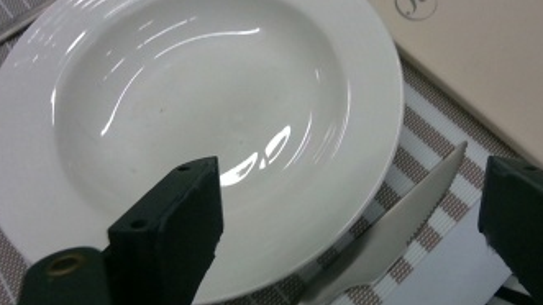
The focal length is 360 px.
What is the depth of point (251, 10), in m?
0.23
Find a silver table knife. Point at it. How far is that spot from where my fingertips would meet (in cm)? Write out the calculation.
Where the fingertips would meet: pixel (353, 174), depth: about 11.4 cm
Silver table knife: pixel (378, 238), depth: about 18.6 cm
Ahead = object depth - fingertip depth = 18.6 - 11.4 = 7.2 cm
Right of the fingertips: about 1.9 cm
Down from the fingertips: about 3.8 cm
Distance = sqrt(ahead^2 + right^2 + down^2) = sqrt(7.2^2 + 1.9^2 + 3.8^2) = 8.4 cm
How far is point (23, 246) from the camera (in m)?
0.15
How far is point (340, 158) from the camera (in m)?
0.18
